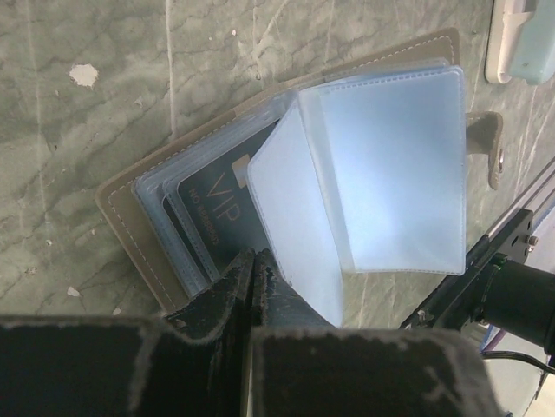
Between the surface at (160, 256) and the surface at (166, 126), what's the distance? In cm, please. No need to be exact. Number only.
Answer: 5
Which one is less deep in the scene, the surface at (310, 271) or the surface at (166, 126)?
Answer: surface at (166, 126)
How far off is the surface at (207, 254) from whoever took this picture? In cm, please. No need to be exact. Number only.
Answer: 14
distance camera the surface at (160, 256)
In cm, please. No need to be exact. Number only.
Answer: 13
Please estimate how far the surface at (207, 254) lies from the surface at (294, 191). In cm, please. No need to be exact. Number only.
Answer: 4
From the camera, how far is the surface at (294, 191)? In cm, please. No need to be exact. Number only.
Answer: 14
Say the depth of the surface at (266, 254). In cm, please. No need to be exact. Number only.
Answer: 13
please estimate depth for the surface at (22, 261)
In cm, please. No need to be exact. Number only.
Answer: 11
